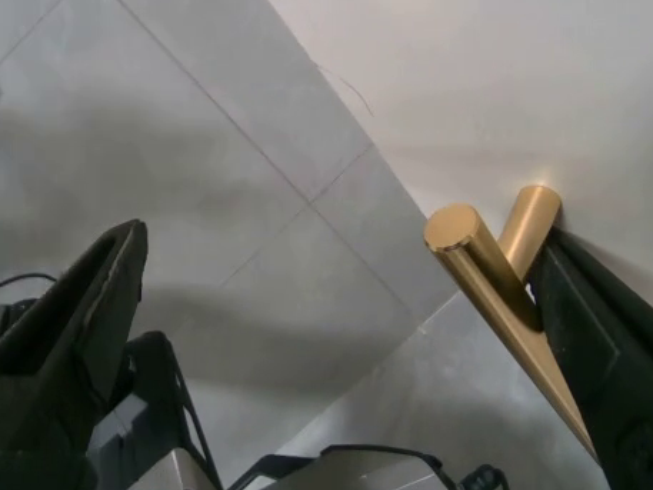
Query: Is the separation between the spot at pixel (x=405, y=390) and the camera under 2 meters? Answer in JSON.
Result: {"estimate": true}
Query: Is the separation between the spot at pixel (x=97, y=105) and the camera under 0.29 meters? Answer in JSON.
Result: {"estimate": false}
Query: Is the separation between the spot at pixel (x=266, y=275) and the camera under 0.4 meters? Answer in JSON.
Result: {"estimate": false}
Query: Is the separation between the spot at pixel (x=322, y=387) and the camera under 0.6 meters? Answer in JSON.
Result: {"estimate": false}
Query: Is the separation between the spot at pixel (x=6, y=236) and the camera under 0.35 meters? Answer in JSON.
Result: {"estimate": false}
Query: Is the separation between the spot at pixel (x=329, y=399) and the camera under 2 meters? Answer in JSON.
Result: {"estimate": true}
